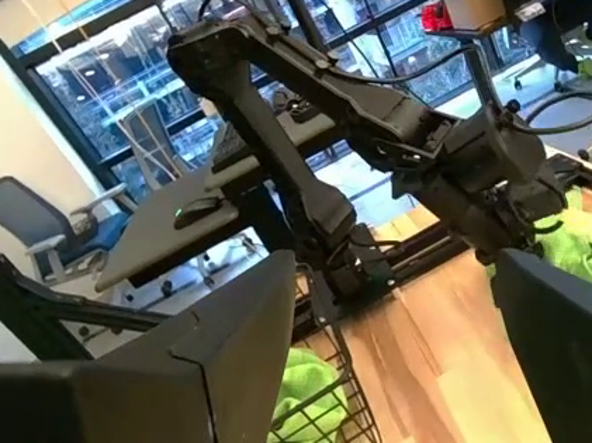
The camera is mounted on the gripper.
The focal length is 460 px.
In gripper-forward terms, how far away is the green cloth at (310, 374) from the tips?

28.0 centimetres ahead.

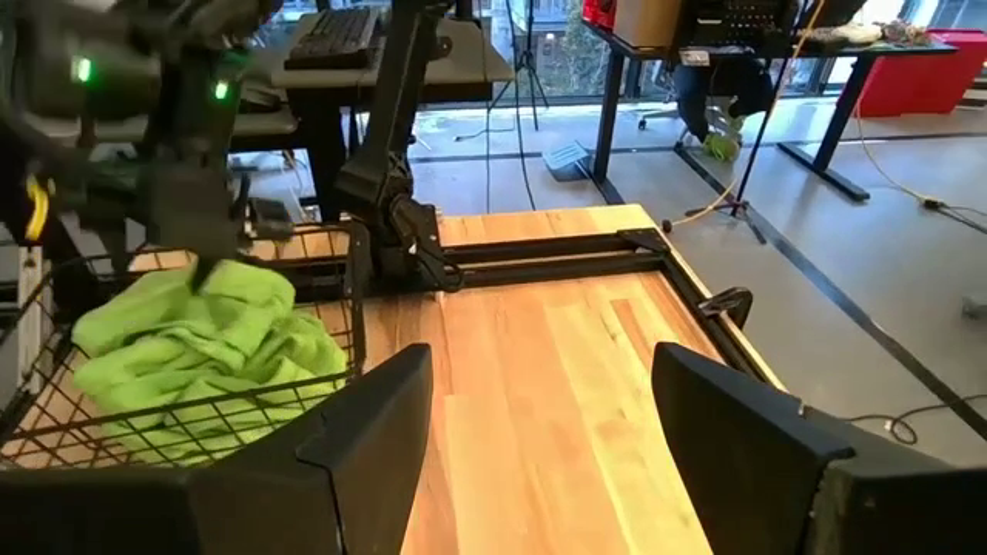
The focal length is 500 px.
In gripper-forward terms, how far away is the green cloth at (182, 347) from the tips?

27.7 centimetres ahead.

